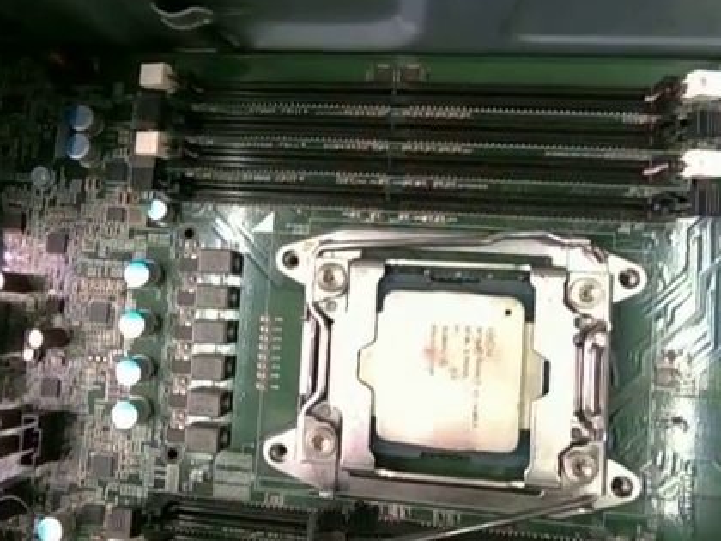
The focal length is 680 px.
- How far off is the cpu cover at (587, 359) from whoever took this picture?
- 18.9 cm.
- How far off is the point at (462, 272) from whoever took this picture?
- 19.6 cm.
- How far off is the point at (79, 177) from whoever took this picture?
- 20.6 cm.
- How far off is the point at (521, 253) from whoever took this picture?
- 19.4 cm.
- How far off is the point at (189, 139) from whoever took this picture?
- 19.9 cm.
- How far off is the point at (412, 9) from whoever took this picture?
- 18.0 cm.
